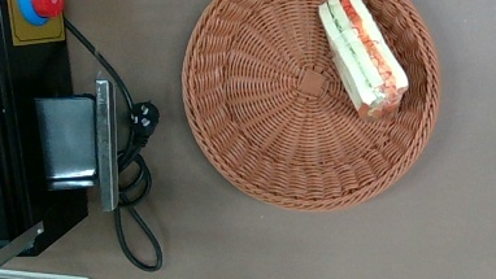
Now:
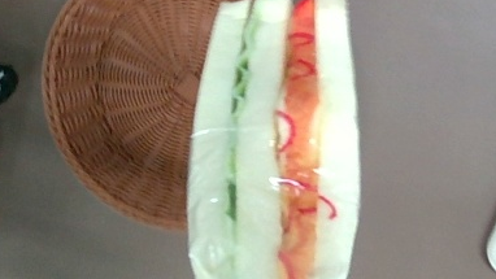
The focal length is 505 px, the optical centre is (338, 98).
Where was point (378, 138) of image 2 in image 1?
[489, 77]
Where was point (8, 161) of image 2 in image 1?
[167, 187]
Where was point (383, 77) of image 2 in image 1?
[481, 21]
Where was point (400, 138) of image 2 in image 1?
out of view
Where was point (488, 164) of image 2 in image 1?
out of view
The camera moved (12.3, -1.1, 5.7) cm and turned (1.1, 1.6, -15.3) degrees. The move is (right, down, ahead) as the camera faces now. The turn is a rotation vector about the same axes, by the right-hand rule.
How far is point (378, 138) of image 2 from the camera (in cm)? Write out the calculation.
Same point in image 1: (489, 77)
Lens distortion: small
Without the rotation = (489, 77) rotated by (-1.1, -1.6, 15.3) degrees = (473, 125)
Disparity in x = 473 - 378 = 95 px
Pixels from centre = 473 - 338 = 135 px
Depth = (focal length × move right - pixels from centre × move ahead) / disparity = (505 × 12.3 - 135 × 5.7) / 95 = (6211.5 - 769.5) / 95 = 5442 / 95 = 57.3 cm
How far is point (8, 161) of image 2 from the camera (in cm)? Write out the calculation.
Same point in image 1: (167, 187)
Lens distortion: small
Without the rotation = (167, 187) rotated by (-1.1, -1.6, 15.3) degrees = (132, 147)
Disparity in x = 132 - 8 = 124 px
Pixels from centre = 132 - 338 = -206 px
Depth = (focal length × move right - pixels from centre × move ahead) / disparity = (505 × 12.3 - (-206) × 5.7) / 124 = (6211.5 - (-1174.2)) / 124 = 7385.7 / 124 = 59.6 cm
